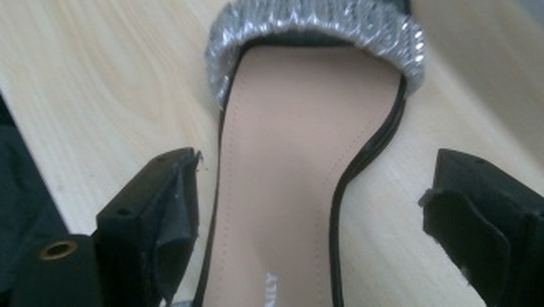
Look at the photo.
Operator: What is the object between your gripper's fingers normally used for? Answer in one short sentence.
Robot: It is normally worn on a foot.
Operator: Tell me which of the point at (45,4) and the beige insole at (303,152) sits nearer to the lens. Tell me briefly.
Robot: Pretty sure it's the beige insole at (303,152).
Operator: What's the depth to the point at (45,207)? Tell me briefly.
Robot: About 10.0 inches from the camera.
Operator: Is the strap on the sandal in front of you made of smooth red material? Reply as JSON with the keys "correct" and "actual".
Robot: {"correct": false, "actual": "The strap is shiny silver and crinkled."}
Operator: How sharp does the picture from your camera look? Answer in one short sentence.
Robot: The picture looks somewhat soft and grainy rather than crisp.
